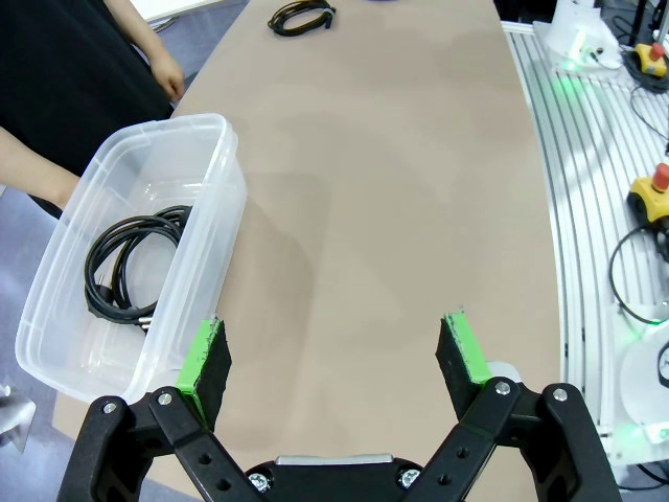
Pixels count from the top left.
Operator: What's the depth of pixel column 562, row 196 in this frame, in m?
Robot: 0.568
Operator: Is the camera more than 0.73 meters away from pixel column 331, row 251? Return a boolean.
Robot: False
Operator: Tell me whether pixel column 474, row 329 is closer to the camera than pixel column 239, row 309. Return a boolean.
Robot: True
Operator: Roughly how far is pixel column 436, row 126 from pixel column 284, row 449 in the actual scene, in m?
Robot: 0.442
